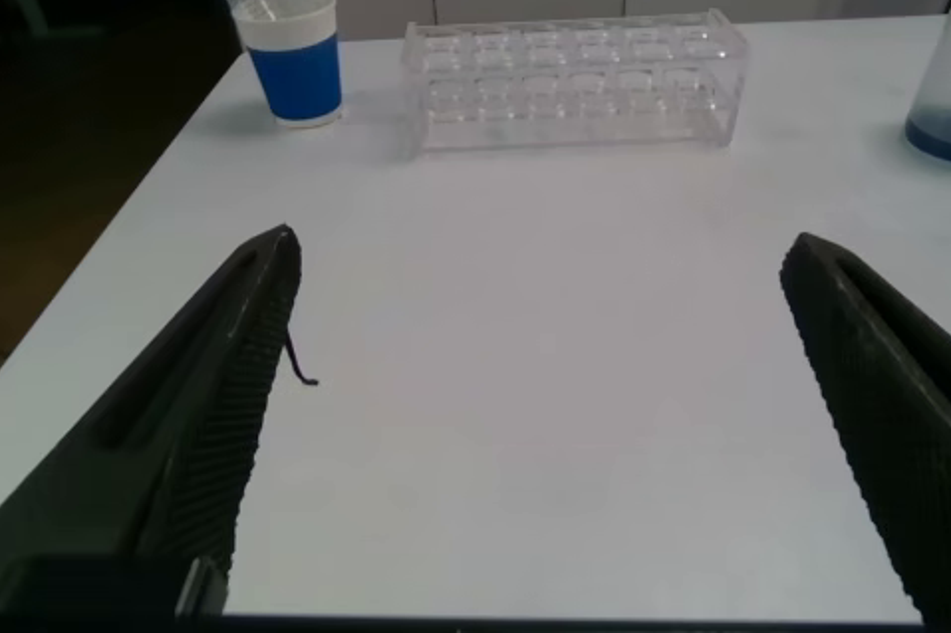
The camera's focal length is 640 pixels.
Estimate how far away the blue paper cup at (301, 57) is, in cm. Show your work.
Real size ≈ 6.3 cm
Opposite edges: (253, 60), (337, 55)
Size in the image = √((337 - 253)² + (60 - 55)²) = 84 px
Distance = focal length × real size / size in the image = 640 × 6.3 / 84 = 48.0 cm
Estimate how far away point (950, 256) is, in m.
0.369
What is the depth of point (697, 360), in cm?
32.0
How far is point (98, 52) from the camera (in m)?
2.784
